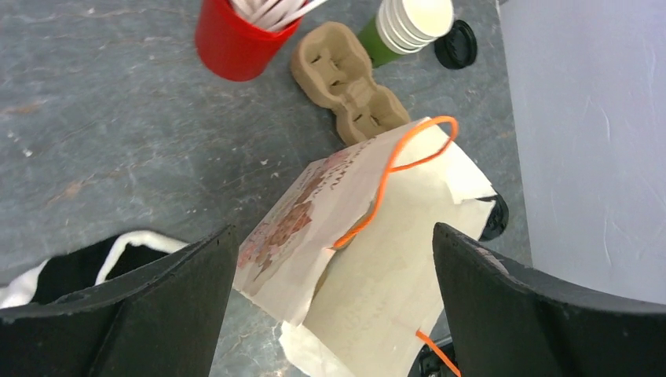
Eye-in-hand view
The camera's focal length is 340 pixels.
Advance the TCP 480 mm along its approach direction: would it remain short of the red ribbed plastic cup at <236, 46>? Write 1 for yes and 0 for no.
0
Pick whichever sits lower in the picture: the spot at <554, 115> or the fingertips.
The fingertips.
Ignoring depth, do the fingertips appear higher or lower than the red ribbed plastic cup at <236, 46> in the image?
Lower.
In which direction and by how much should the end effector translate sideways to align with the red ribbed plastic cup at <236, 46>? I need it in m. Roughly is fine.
Left 0.11 m.
